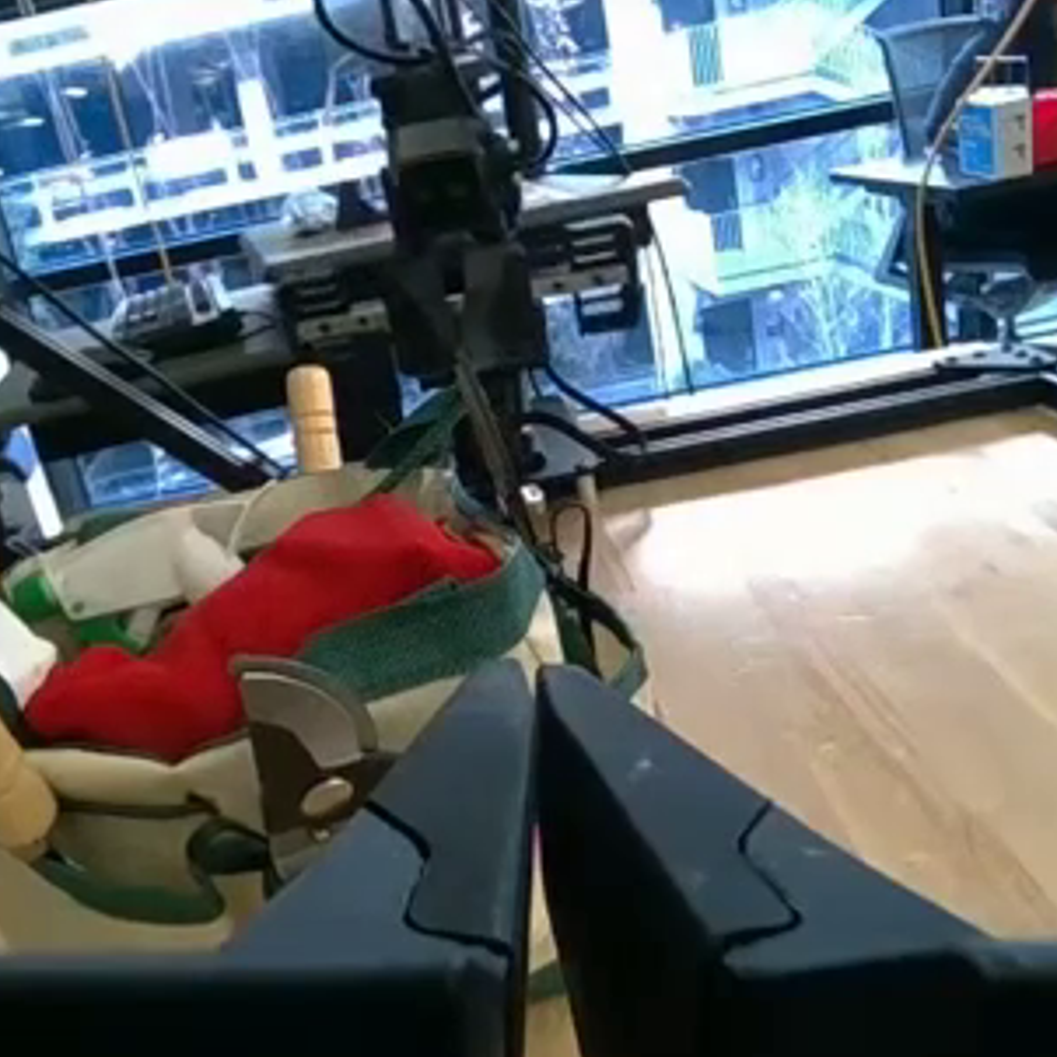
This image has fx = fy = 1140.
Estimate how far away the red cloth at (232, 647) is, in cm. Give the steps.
Actual size ≈ 10.7 cm
Edges: (79, 740), (435, 525)
Size in the image = sqrt((435 - 79)^2 + (740 - 525)^2) = 416 px
Depth = focal length * actual size / size in the image = 1140 * 10.7 / 416 = 29.3 cm
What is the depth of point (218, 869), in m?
0.261
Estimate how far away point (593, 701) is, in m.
0.094
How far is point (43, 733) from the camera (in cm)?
29.3
